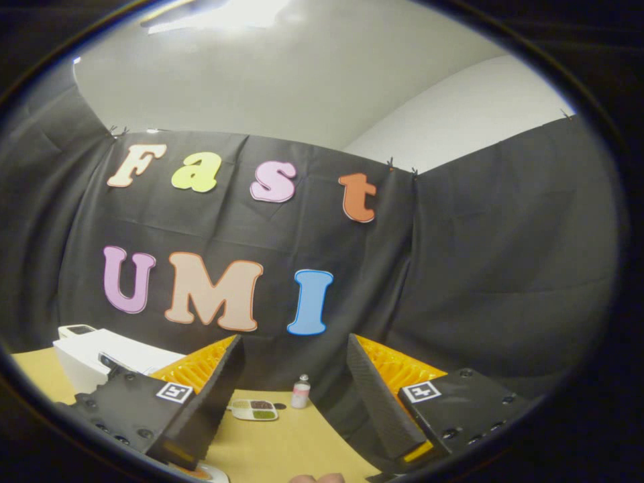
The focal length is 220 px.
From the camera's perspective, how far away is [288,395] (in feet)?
2.282

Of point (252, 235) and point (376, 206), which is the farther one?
point (376, 206)

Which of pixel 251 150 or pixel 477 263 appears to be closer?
pixel 477 263

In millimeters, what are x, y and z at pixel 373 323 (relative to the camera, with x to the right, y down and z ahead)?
(249, 426, 908)

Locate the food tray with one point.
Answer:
(254,410)

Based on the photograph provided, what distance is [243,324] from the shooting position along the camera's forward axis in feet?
2.441

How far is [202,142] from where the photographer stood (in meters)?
0.837

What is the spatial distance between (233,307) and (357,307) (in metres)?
0.516

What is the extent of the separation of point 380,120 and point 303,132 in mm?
884

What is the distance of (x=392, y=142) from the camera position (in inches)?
61.22

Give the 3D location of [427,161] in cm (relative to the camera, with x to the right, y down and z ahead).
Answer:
(66.9, -56.1, 113.7)

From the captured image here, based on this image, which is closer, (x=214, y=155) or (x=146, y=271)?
(x=146, y=271)

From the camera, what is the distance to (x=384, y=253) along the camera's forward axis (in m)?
0.962

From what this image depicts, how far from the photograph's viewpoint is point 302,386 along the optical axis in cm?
61.9

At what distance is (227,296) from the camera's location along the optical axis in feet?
2.441

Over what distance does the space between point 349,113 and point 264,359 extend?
2.364 meters

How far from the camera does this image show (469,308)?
59.0 centimetres

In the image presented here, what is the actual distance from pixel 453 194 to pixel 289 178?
771 mm
